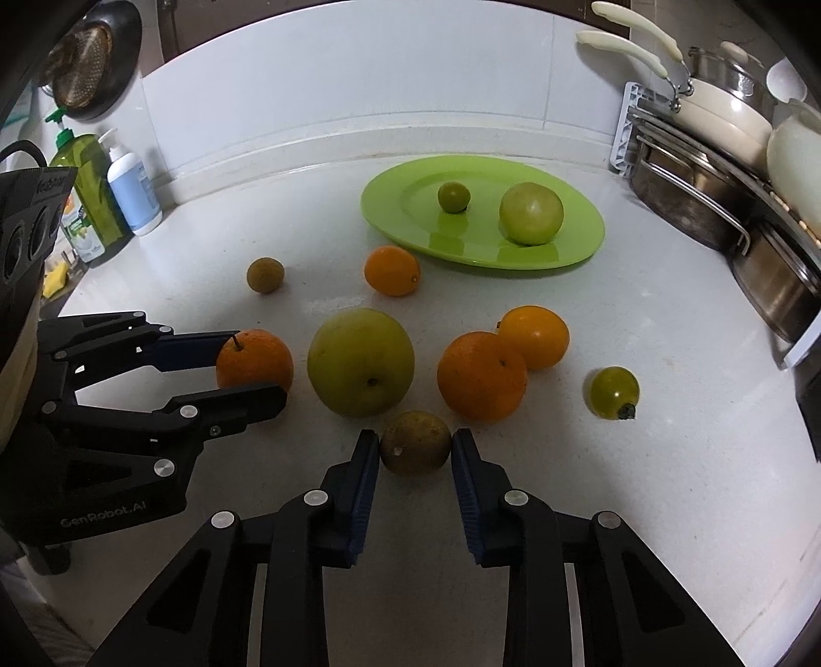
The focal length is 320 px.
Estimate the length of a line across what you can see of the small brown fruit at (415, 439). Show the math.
Physical size ≈ 2.5 cm
Edge pixels: (415, 410), (415, 476)
Apparent size = 476 - 410 = 66 px
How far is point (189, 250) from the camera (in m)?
0.264
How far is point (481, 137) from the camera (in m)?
0.357
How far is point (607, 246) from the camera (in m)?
0.241
